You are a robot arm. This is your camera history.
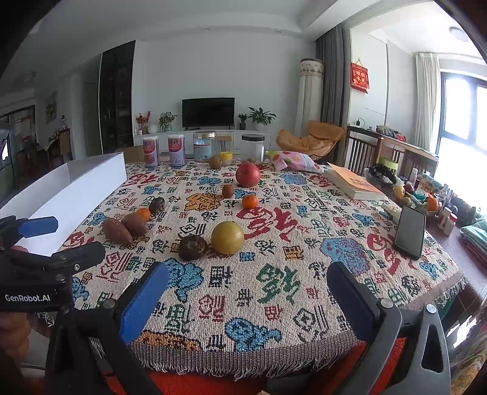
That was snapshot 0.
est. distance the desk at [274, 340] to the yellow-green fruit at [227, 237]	155 mm.
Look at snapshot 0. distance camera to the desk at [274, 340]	164 mm.
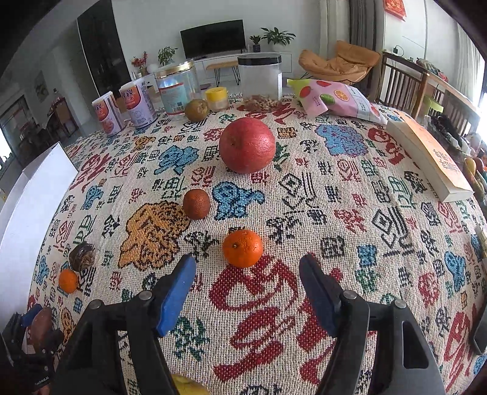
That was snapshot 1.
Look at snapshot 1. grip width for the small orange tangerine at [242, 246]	35 mm.
